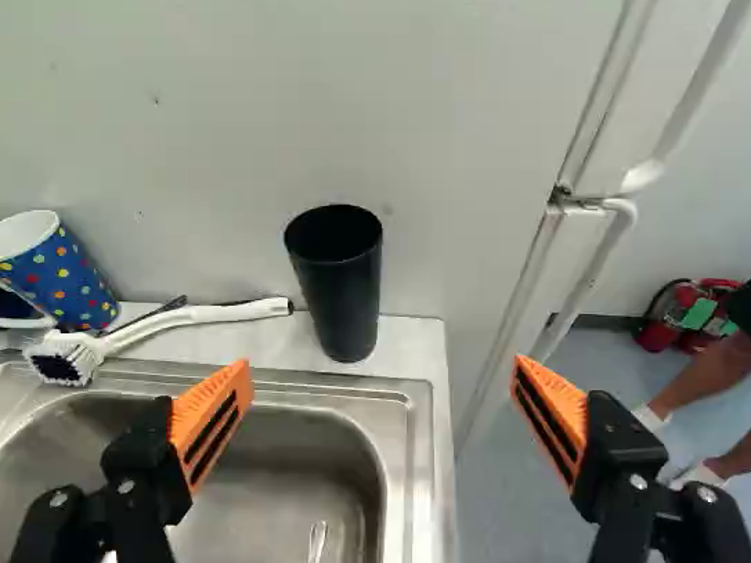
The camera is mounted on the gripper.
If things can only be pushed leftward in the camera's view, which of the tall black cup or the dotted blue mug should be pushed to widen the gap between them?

the dotted blue mug

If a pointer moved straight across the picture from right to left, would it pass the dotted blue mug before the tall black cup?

no

